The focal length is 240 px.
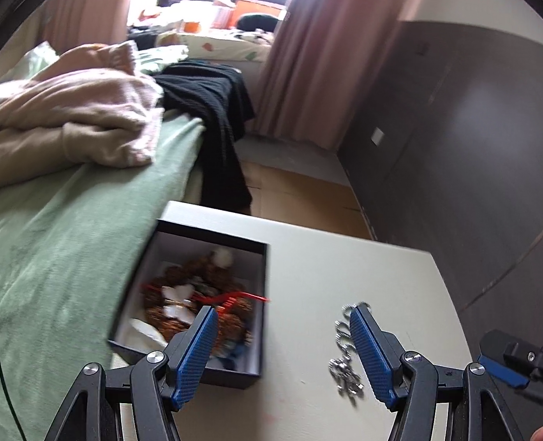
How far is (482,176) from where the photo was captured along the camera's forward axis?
53.2 centimetres

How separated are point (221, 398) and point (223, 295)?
0.087 metres

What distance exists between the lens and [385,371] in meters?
0.055

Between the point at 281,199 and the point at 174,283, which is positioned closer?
the point at 174,283

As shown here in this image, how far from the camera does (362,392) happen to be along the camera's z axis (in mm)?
174

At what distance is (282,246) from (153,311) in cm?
17.1

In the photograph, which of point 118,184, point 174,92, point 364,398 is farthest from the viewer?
point 174,92

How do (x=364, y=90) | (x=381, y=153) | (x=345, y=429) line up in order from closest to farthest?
1. (x=345, y=429)
2. (x=381, y=153)
3. (x=364, y=90)

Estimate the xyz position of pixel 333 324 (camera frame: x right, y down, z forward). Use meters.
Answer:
(0.065, 0.107, 0.227)

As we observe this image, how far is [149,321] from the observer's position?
0.513 feet

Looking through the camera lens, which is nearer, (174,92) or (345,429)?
(345,429)

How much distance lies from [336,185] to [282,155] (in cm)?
38.1

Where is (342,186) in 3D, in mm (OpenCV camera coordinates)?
(422, -208, 1385)

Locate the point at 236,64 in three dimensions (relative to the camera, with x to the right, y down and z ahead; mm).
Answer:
(-233, -1014, 1299)

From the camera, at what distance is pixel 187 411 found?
0.432 feet

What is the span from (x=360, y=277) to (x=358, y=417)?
17.4cm

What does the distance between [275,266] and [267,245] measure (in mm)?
70

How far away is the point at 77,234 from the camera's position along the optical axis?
0.216 m

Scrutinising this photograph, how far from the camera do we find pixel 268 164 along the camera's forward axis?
1.343 meters

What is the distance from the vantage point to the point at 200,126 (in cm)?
53.9

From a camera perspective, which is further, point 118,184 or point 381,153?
point 381,153

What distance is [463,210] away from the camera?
0.598 metres

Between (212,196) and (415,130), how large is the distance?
912 millimetres
